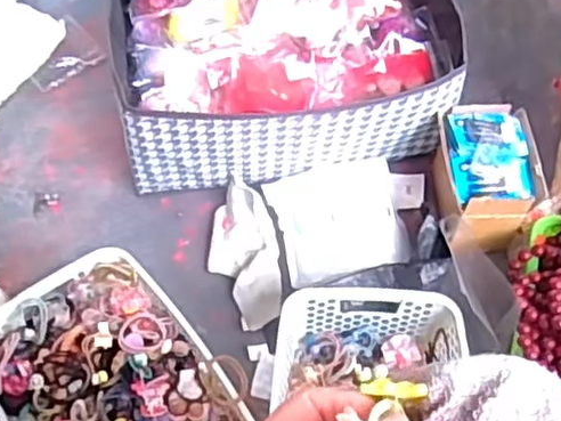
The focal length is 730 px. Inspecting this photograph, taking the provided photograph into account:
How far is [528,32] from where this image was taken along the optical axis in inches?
45.20

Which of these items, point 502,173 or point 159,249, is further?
point 159,249

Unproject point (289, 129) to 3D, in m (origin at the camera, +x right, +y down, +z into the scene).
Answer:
(0.010, -0.092, 0.835)

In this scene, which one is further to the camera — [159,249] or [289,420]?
[159,249]

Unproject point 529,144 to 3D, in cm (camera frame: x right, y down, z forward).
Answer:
(29.8, -7.9, 86.7)

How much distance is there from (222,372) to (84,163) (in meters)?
0.400

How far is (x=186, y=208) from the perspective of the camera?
0.963m

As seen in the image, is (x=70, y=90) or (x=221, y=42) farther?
(x=70, y=90)

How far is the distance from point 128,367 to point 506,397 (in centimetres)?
52.4

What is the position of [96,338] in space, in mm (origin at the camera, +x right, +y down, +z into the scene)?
(-189, 132, 762)

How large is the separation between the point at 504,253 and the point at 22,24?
78.1 cm

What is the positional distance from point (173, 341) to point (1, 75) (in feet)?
1.765

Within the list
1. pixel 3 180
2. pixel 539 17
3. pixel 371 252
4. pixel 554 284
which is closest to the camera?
pixel 554 284

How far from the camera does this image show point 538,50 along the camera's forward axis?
112.5 centimetres

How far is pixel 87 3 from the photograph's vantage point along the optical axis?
1158 millimetres

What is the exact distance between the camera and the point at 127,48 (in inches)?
37.43

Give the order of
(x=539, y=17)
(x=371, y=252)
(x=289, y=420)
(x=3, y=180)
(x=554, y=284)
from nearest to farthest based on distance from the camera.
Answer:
(x=289, y=420) < (x=554, y=284) < (x=371, y=252) < (x=3, y=180) < (x=539, y=17)

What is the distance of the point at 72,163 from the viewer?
3.279ft

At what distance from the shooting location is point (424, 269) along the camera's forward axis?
824 mm

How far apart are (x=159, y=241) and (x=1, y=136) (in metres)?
0.283

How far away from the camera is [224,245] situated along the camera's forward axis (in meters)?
0.913

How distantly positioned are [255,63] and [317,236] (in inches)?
8.75

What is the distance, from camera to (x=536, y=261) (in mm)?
829
